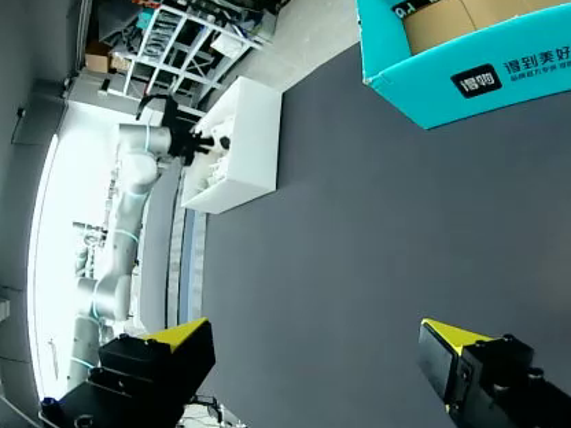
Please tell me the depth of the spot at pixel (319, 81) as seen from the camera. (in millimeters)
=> It's 670 mm away.
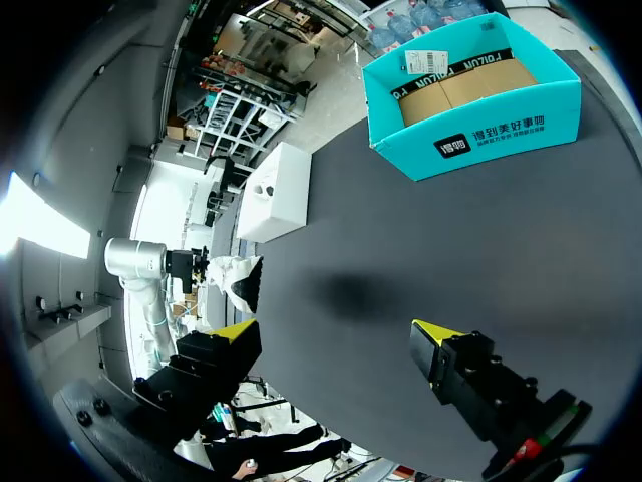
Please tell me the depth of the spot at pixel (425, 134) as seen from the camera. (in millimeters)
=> It's 274 mm away.
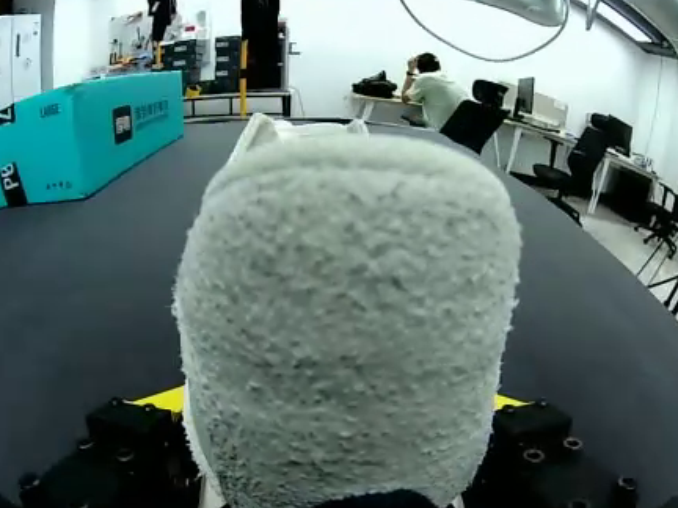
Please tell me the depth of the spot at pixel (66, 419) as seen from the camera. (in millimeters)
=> It's 109 mm away.
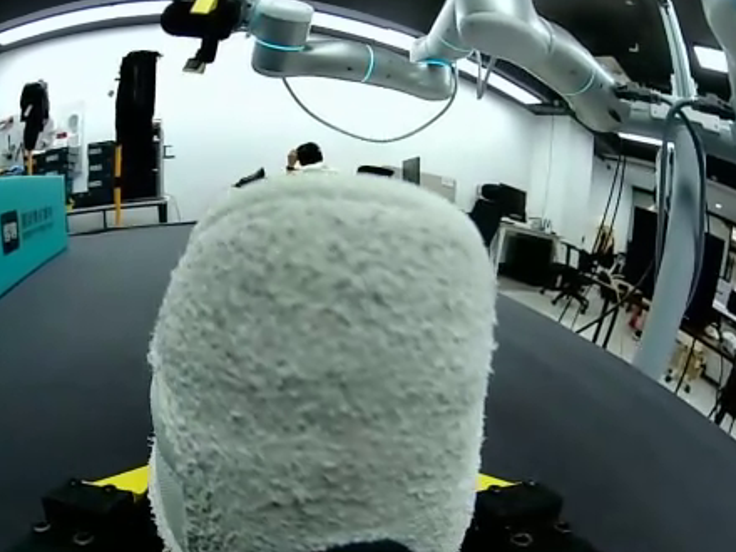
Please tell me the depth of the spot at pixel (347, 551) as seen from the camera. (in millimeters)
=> It's 46 mm away.
